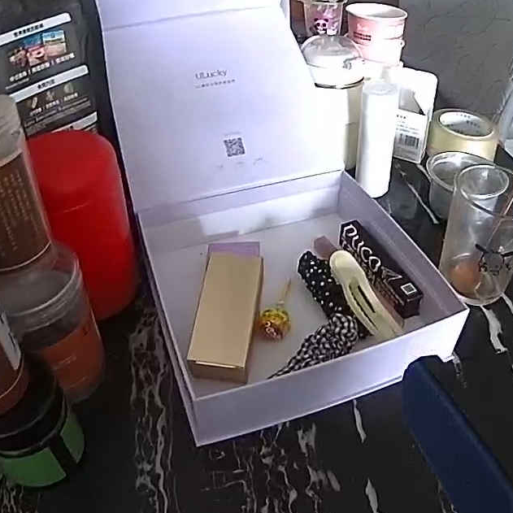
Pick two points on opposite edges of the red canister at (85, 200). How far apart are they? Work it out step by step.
Actual size ~ 16.6 cm
Edges: (64, 130), (118, 311)
Size in pixels = sqrt((118 - 64)**2 + (311 - 130)**2) = 189 px
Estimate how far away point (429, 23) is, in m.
0.885
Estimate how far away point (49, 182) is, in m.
0.363
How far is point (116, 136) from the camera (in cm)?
52.4
